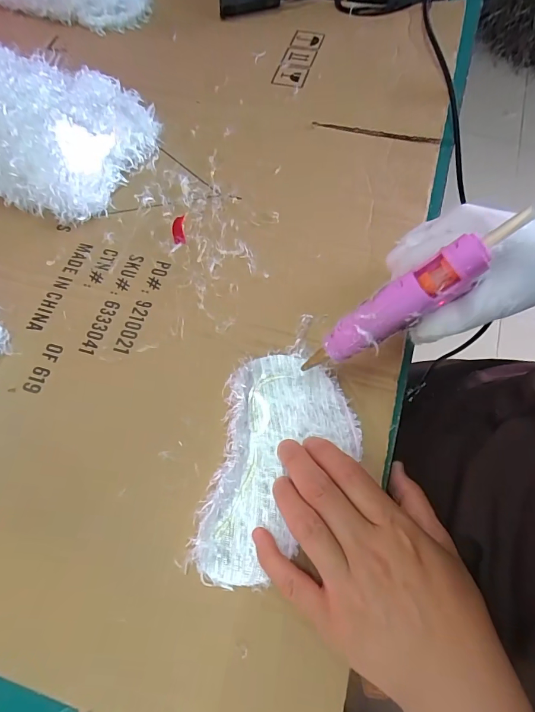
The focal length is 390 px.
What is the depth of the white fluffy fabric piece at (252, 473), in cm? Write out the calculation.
Endpoints: (300, 353), (247, 587)
Physical size ≈ 15.2 cm
Apparent size = √((300 - 247)² + (587 - 353)²) = 240 px
Distance = focal length · physical size / apparent size = 390 · 15.2 / 240 = 24.7 cm
